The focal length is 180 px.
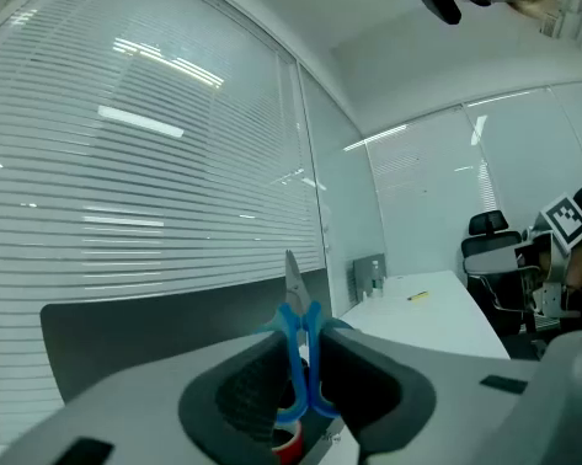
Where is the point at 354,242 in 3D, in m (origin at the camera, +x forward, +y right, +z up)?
(1.092, 0.390, -0.064)

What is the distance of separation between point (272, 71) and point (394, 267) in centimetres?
185.2

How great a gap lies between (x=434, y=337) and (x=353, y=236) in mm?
729

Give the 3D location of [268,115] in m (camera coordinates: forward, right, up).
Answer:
(0.686, -0.093, 0.482)

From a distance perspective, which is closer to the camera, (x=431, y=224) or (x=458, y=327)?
(x=458, y=327)

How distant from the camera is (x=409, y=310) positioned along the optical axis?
69.4 cm

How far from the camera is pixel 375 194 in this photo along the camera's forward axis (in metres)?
1.774

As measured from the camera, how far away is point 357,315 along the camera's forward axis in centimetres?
77.5

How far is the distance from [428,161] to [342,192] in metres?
1.191

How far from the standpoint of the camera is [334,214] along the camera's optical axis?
0.931m

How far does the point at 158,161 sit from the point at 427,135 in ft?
7.100

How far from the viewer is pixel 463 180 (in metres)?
1.281

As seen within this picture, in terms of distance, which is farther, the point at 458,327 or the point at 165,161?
the point at 458,327

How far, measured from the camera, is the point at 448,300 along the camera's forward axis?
2.209ft

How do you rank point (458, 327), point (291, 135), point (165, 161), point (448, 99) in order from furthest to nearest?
1. point (448, 99)
2. point (291, 135)
3. point (458, 327)
4. point (165, 161)

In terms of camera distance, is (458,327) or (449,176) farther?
(449,176)

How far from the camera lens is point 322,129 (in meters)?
1.047

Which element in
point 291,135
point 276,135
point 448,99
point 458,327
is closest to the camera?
point 458,327

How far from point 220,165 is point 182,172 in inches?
4.51

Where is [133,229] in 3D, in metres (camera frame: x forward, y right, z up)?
(0.294, -0.298, 0.006)

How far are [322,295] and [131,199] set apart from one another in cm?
65.4

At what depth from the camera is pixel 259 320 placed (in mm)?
435

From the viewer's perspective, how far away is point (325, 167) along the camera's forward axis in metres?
0.959
